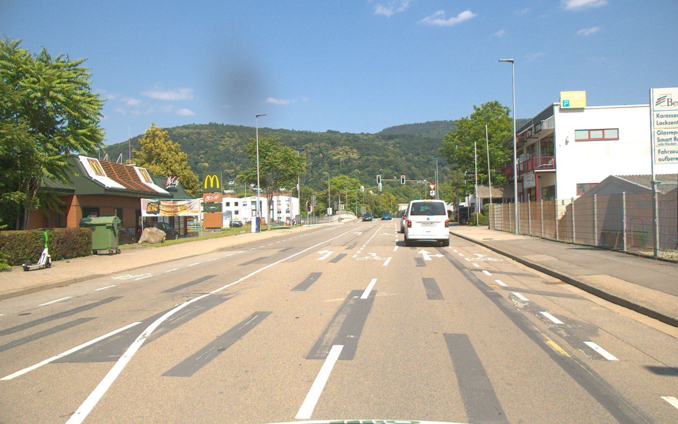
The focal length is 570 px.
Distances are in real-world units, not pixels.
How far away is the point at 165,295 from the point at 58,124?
43.0 feet

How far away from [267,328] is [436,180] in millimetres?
67472

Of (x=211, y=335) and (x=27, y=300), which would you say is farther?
(x=27, y=300)

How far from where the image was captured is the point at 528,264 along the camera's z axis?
16.0 m

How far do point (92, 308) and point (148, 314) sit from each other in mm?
1837

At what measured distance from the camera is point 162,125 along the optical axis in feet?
239

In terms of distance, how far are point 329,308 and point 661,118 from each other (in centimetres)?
1225

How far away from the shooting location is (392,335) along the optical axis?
7.01m

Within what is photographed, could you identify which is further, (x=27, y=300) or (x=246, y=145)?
(x=246, y=145)

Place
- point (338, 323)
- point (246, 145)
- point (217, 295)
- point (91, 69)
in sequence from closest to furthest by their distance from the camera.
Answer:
point (338, 323) < point (217, 295) < point (91, 69) < point (246, 145)

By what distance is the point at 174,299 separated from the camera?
1063 centimetres

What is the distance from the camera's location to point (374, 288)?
1109 cm

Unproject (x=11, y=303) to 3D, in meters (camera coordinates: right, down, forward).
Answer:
(-6.60, 1.79, 11.30)

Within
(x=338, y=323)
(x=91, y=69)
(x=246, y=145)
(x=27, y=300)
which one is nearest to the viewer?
(x=338, y=323)

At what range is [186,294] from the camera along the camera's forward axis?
11.3 m

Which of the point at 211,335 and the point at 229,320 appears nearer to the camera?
the point at 211,335

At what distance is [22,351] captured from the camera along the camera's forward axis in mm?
6769

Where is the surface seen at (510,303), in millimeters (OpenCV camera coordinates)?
(2741, 1492, 9394)

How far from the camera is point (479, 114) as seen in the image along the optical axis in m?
53.2

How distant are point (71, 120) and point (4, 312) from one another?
11929 millimetres

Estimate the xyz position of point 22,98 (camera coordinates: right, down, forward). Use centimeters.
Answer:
(-1022, -333, 1808)

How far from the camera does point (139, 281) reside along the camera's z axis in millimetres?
14142

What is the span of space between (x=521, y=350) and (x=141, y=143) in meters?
71.0
